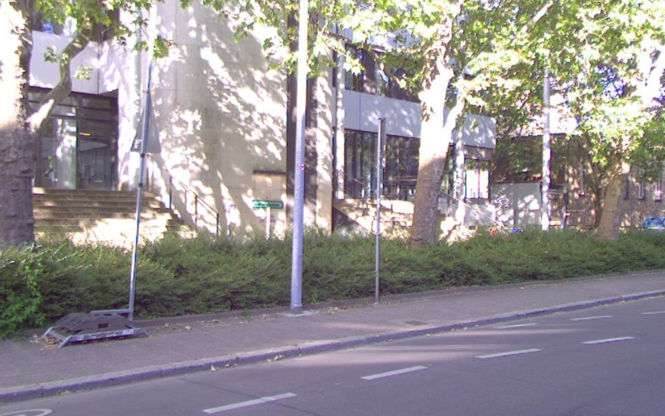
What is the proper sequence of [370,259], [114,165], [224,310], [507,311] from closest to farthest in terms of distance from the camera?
[224,310], [507,311], [370,259], [114,165]

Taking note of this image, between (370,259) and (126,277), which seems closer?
(126,277)

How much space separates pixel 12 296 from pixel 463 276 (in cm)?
929

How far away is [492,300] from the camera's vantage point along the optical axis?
1264 cm

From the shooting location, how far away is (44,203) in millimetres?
15508

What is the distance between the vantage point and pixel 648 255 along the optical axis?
2055cm

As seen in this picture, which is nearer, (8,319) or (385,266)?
(8,319)

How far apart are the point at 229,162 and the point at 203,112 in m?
1.66

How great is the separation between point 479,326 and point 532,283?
593 centimetres

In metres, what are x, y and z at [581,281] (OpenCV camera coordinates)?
(6.03, 1.73, 16.58)

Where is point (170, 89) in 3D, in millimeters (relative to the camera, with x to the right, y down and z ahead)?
(-4686, -3289, 18842)

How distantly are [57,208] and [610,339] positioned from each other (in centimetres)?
1248

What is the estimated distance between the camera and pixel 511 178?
47854 millimetres

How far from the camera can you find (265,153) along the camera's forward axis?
20.5 m

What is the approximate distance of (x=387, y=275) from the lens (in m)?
12.3

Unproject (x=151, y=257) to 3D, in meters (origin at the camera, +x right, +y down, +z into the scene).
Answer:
(-2.94, 0.77, 10.46)

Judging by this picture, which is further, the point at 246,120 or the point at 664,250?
the point at 664,250

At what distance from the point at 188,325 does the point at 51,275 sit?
1909mm

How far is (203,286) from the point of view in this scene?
983 centimetres

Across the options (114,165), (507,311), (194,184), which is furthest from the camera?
(114,165)

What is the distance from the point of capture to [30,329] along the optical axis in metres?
7.70

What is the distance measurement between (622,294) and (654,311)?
8.06 ft

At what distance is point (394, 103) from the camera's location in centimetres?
3208
